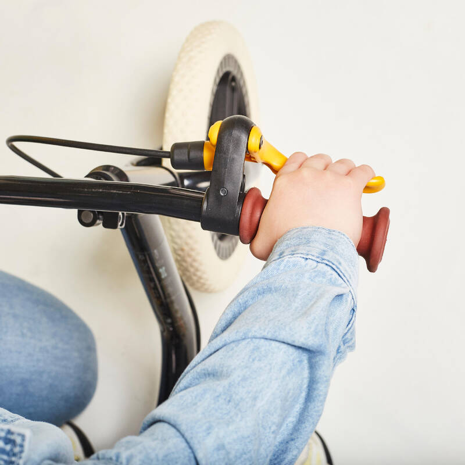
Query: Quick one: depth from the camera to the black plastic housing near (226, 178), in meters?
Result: 0.444m
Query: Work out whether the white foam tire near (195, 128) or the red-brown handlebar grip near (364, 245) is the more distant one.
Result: the white foam tire
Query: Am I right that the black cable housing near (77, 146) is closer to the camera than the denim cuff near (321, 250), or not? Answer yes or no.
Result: no
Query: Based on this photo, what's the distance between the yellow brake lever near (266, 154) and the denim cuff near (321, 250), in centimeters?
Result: 9.3cm
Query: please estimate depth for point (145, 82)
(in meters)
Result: 0.937m
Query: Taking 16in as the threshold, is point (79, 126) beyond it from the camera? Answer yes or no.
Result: yes
